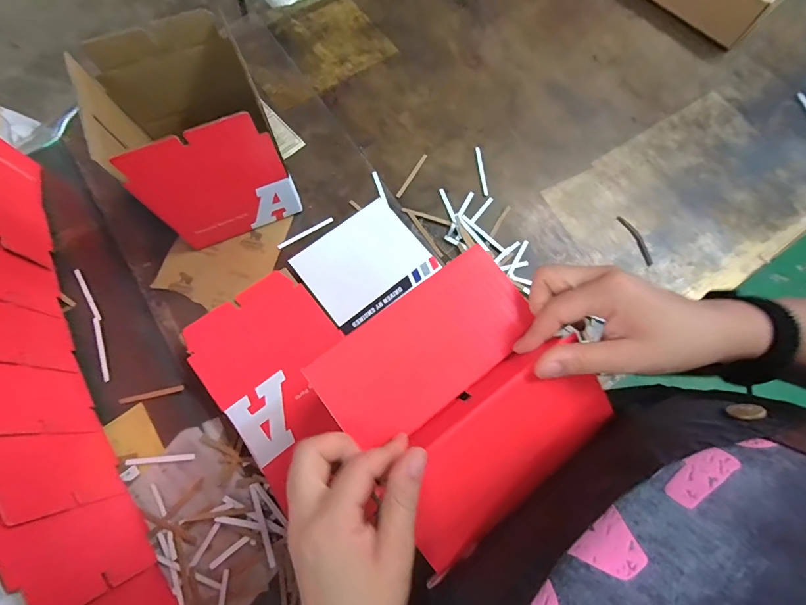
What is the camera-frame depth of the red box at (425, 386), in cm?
27.5
